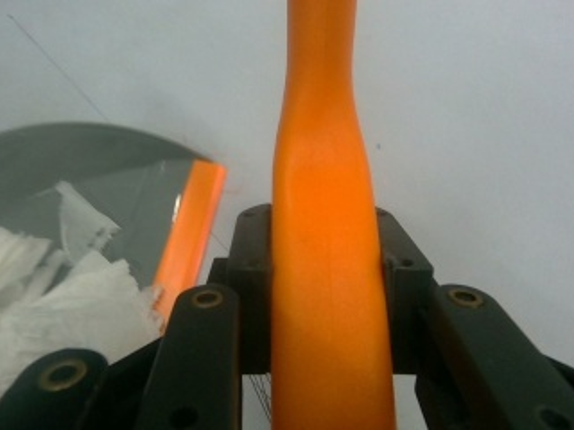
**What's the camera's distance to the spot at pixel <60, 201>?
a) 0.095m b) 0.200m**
b)

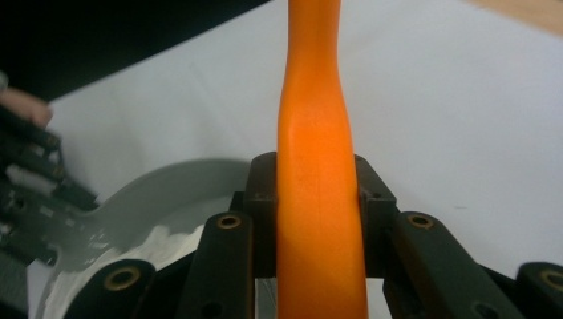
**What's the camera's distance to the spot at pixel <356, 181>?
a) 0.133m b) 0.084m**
b)

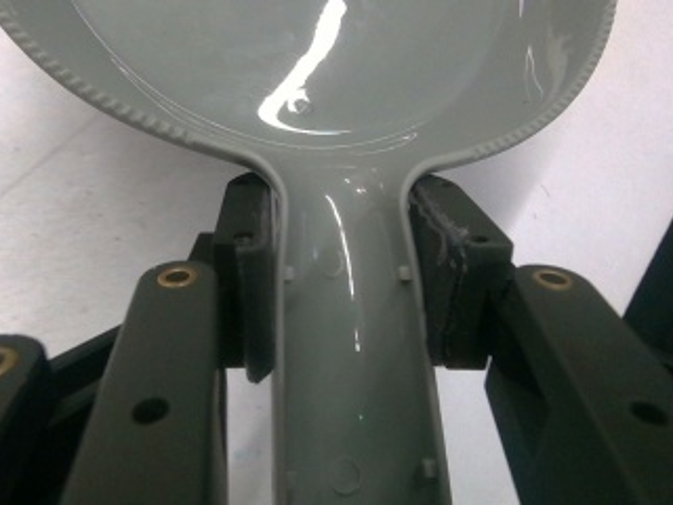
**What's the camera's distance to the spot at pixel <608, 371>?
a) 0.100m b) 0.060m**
b)

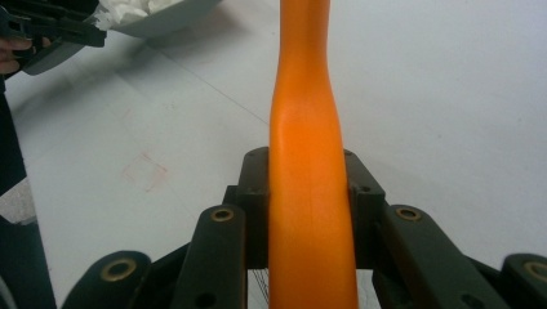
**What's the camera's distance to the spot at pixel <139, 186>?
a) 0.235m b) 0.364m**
a)

